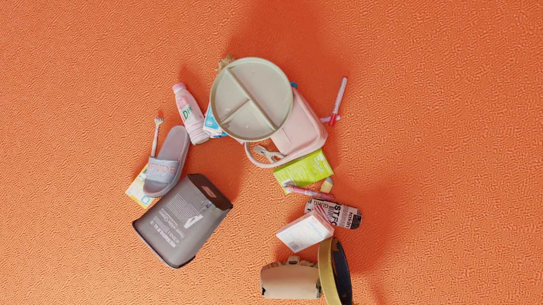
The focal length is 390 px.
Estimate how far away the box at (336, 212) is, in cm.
112.4
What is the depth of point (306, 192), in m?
1.115
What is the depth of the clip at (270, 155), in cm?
117.0
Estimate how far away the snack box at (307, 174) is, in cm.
112.9
